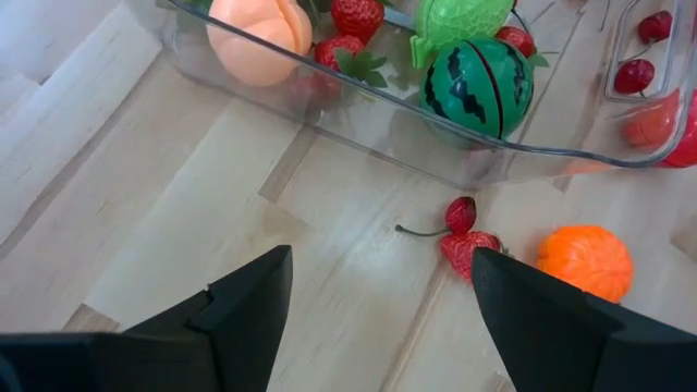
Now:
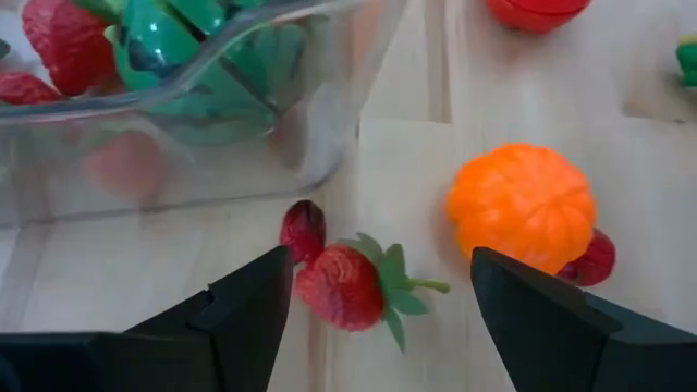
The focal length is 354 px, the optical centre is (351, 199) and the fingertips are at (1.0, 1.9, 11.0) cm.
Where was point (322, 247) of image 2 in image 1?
[469, 229]
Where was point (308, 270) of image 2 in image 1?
[453, 237]
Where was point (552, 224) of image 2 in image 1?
[603, 285]
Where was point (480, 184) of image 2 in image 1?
[572, 242]
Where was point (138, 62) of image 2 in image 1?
[458, 92]
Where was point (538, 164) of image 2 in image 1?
[612, 248]
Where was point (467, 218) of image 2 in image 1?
[555, 257]
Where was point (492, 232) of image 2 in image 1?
[567, 272]
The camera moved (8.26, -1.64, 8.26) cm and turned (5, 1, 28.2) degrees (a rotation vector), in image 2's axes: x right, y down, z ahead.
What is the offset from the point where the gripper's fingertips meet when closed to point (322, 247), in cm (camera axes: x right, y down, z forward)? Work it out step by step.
Match in image 1: (469, 229)
Lens distortion: small
Corrected for the turn = (469, 229) rotated by (-5, -1, -28.2) degrees = (470, 201)
Parallax in x = 470 - 322 = 148 px
Pixels from centre = 470 - 351 = 119 px
Depth = (focal length * move right - pixels from centre * move ahead) / parallax = (354 * 8.26 - 119 * 8.26) / 148 = (2924.04 - 982.94) / 148 = 1941.1 / 148 = 13.1 cm
Right of the camera = (x - centre x) * depth / focal length = (322 - 351) * 13.1 / 354 = -1.1 cm
Down from the camera = (y - centre y) * depth / focal length = (247 - 199) * 13.1 / 354 = 1.8 cm
From the fingertips = (right, down, depth) - fingertips = (-1.1, 1.8, 13.1) - (1.0, 1.9, 11.0) = (-2.1, -0.1, 2.1) cm
If I closed now, would that point be between the fingertips? no
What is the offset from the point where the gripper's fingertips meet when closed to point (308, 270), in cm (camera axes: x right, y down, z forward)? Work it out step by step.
Match in image 1: (453, 237)
Lens distortion: small
Corrected for the turn = (453, 237) rotated by (-5, -1, -28.2) degrees = (461, 215)
Parallax in x = 461 - 308 = 153 px
Pixels from centre = 461 - 351 = 110 px
Depth = (focal length * move right - pixels from centre * move ahead) / parallax = (354 * 8.26 - 110 * 8.26) / 153 = (2924.04 - 908.6) / 153 = 2015.44 / 153 = 13.2 cm
Right of the camera = (x - centre x) * depth / focal length = (308 - 351) * 13.2 / 354 = -1.6 cm
Down from the camera = (y - centre y) * depth / focal length = (270 - 199) * 13.2 / 354 = 2.6 cm
From the fingertips = (right, down, depth) - fingertips = (-1.6, 2.6, 13.2) - (1.0, 1.9, 11.0) = (-2.6, 0.7, 2.2) cm
If I closed now, would that point be between the fingertips? no
